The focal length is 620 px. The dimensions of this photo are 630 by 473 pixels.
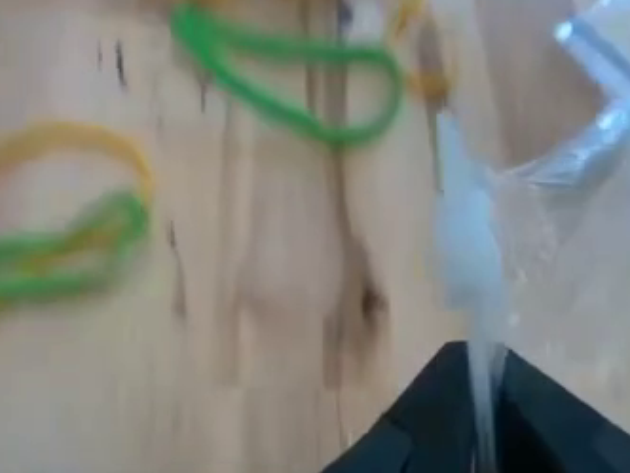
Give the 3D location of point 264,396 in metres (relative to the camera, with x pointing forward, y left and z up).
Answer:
(0.147, 0.011, -0.038)

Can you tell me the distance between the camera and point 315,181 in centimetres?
17.9

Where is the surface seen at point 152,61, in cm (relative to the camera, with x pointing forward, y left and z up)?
(19.2, 4.6, 5.1)

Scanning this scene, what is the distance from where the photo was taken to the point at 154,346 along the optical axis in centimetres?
15.1

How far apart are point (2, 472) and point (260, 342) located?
0.06 meters

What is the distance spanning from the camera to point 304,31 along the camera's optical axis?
20.7 centimetres

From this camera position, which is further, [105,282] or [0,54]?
[0,54]

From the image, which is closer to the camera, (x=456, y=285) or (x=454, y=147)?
(x=456, y=285)

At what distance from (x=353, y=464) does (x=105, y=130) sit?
0.14 meters

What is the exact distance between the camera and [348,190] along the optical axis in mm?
179

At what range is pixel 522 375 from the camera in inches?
3.30

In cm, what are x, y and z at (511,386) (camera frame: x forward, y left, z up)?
(8.2, -2.8, -2.1)

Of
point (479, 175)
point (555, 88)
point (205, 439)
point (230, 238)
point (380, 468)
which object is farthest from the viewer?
point (555, 88)

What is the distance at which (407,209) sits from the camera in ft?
0.58

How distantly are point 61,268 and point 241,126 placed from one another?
62 millimetres

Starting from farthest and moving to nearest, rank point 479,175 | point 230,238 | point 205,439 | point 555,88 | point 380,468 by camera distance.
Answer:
point 555,88, point 479,175, point 230,238, point 205,439, point 380,468

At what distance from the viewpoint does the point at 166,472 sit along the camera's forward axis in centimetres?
13.7

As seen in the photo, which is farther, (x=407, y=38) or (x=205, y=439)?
(x=407, y=38)

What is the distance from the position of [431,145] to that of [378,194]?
2.7 cm

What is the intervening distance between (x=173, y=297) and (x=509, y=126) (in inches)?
4.70

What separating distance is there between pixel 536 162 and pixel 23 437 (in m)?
0.16

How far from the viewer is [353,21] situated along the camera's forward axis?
21.3 centimetres

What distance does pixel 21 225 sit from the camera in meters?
0.16
